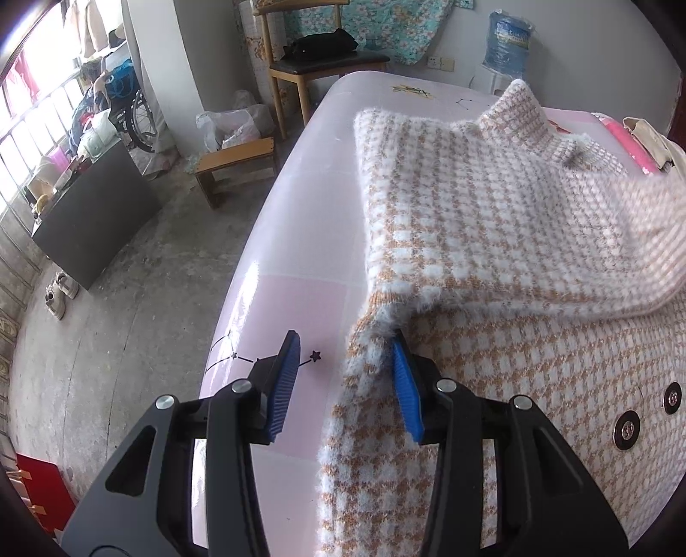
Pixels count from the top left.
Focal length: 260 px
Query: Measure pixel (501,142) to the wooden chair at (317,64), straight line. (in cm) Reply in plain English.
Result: Somewhere around 83.0 cm.
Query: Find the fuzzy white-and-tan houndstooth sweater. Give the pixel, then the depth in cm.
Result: (493,223), 13.7 cm
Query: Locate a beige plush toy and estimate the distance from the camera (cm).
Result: I'd need a view that shows the beige plush toy, and this one doesn't.
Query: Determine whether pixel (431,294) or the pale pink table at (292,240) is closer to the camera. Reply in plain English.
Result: It's pixel (431,294).
